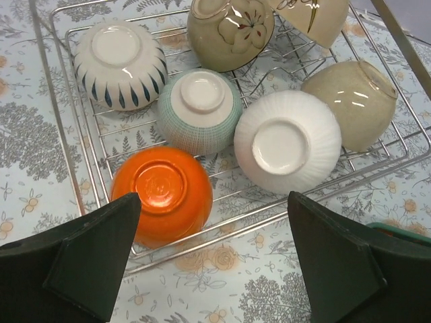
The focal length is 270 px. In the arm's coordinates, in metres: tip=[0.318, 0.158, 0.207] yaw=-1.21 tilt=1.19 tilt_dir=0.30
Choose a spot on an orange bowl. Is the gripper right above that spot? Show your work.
Orange bowl: pixel (162, 191)
Going straight down, the gripper lands at: (197, 222)
Error right in the picture ≈ -0.036 m
Error up in the picture ≈ 0.025 m
Picture right, in the arm's axes = (cos(yaw), sin(yaw)) = (cos(-1.21), sin(-1.21)) = (0.353, -0.936)
Picture up, in the arm's axes = (-sin(yaw), cos(yaw)) = (0.936, 0.353)
Move = error right * picture right + error up * picture up = -0.036 * (0.353, -0.936) + 0.025 * (0.936, 0.353) = (0.011, 0.043) m
New position = tip + move = (0.318, 0.158) + (0.011, 0.043) = (0.329, 0.201) m
Distance to move = sqrt(0.011^2 + 0.043^2) = 0.044 m
Lined up (within 0.02 m)? 0.044 >= 0.02, so no
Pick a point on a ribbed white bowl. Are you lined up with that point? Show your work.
Ribbed white bowl: pixel (288, 141)
Going straight down, the gripper lands at: (197, 222)
Error right in the picture ≈ 0.080 m
Error up in the picture ≈ 0.069 m
Picture right, in the arm's axes = (cos(yaw), sin(yaw)) = (cos(-1.21), sin(-1.21)) = (0.353, -0.936)
Picture up, in the arm's axes = (-sin(yaw), cos(yaw)) = (0.936, 0.353)
Move = error right * picture right + error up * picture up = 0.080 * (0.353, -0.936) + 0.069 * (0.936, 0.353) = (0.093, -0.051) m
New position = tip + move = (0.318, 0.158) + (0.093, -0.051) = (0.411, 0.107) m
Distance to move = sqrt(0.093^2 + (-0.051)^2) = 0.106 m
Lined up (within 0.02 m)? 0.106 >= 0.02, so no
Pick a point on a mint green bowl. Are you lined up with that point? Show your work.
Mint green bowl: pixel (200, 107)
Going straight down, the gripper lands at: (197, 222)
Error right in the picture ≈ -0.002 m
Error up in the picture ≈ 0.117 m
Picture right, in the arm's axes = (cos(yaw), sin(yaw)) = (cos(-1.21), sin(-1.21)) = (0.353, -0.936)
Picture up, in the arm's axes = (-sin(yaw), cos(yaw)) = (0.936, 0.353)
Move = error right * picture right + error up * picture up = -0.002 * (0.353, -0.936) + 0.117 * (0.936, 0.353) = (0.109, 0.043) m
New position = tip + move = (0.318, 0.158) + (0.109, 0.043) = (0.427, 0.201) m
Distance to move = sqrt(0.109^2 + 0.043^2) = 0.117 m
Lined up (within 0.02 m)? 0.117 >= 0.02, so no
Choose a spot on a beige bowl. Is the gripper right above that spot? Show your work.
Beige bowl: pixel (350, 101)
Going straight down, the gripper lands at: (197, 222)
Error right in the picture ≈ 0.156 m
Error up in the picture ≈ 0.123 m
Picture right, in the arm's axes = (cos(yaw), sin(yaw)) = (cos(-1.21), sin(-1.21)) = (0.353, -0.936)
Picture up, in the arm's axes = (-sin(yaw), cos(yaw)) = (0.936, 0.353)
Move = error right * picture right + error up * picture up = 0.156 * (0.353, -0.936) + 0.123 * (0.936, 0.353) = (0.170, -0.103) m
New position = tip + move = (0.318, 0.158) + (0.170, -0.103) = (0.488, 0.055) m
Distance to move = sqrt(0.170^2 + (-0.103)^2) = 0.199 m
Lined up (within 0.02 m)? 0.199 >= 0.02, so no
